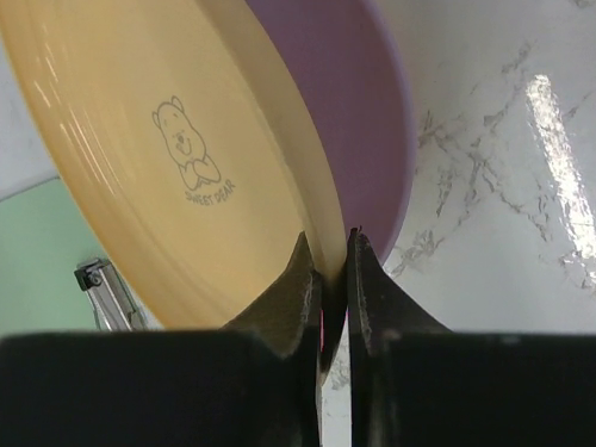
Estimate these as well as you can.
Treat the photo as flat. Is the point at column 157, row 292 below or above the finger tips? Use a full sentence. The point at column 157, row 292 appears below the finger tips in the photo.
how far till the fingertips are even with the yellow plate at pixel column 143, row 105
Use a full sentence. In the pointing direction, the distance still to close between the jaws and the yellow plate at pixel column 143, row 105 is 53mm.
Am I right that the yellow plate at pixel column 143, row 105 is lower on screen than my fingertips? No.
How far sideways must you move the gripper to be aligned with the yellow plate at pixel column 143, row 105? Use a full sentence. The arm's lateral step to align the jaws with the yellow plate at pixel column 143, row 105 is 72mm left.
